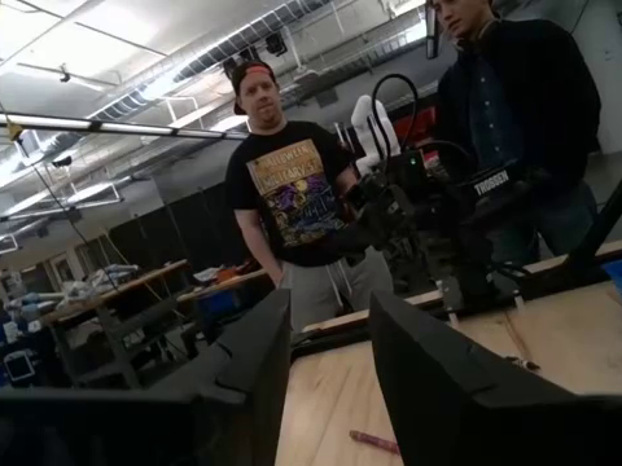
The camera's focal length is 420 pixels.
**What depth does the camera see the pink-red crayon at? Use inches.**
19.2

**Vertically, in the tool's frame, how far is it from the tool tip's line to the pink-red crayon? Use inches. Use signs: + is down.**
13.1

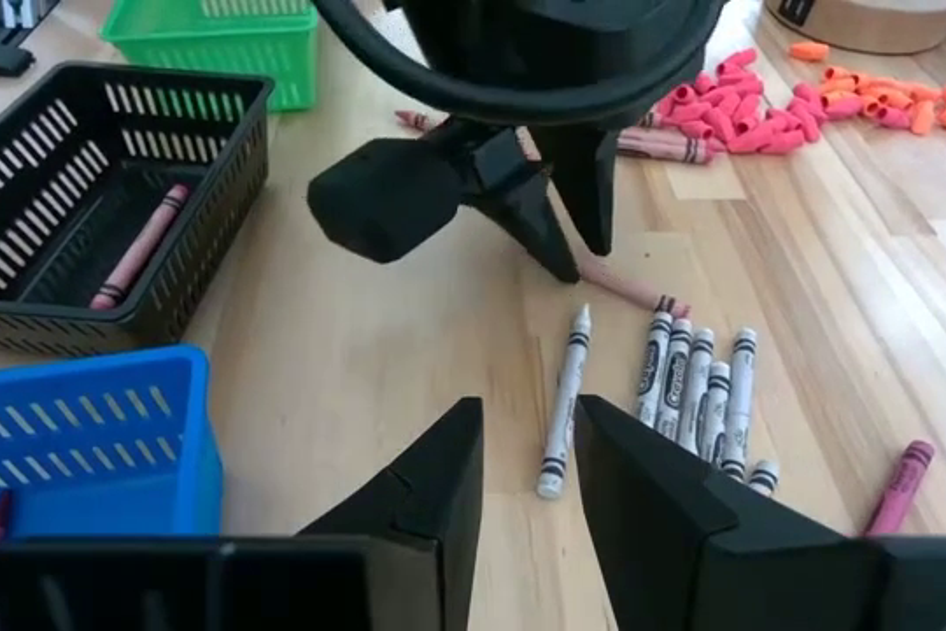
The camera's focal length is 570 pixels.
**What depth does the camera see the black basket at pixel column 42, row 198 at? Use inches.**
10.6

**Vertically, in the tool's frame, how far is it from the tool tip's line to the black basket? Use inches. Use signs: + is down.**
-0.6

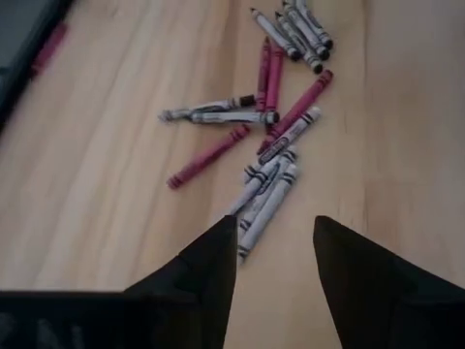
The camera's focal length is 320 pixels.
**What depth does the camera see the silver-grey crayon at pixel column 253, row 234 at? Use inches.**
8.3

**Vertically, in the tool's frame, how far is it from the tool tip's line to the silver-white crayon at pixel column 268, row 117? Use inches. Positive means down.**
-0.6

